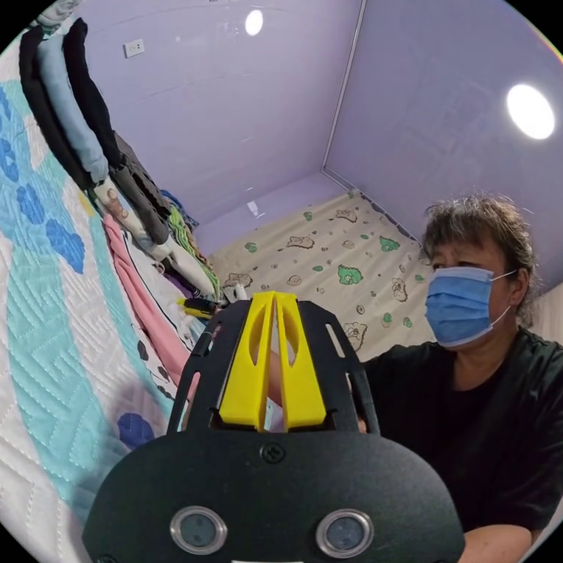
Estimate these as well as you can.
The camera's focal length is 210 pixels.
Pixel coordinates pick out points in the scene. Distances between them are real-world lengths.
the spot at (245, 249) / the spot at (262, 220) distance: 0.47 m
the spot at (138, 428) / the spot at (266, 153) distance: 2.47 m
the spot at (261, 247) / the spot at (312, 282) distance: 0.63 m
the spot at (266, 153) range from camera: 2.07 m
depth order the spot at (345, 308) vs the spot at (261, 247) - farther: the spot at (261, 247)
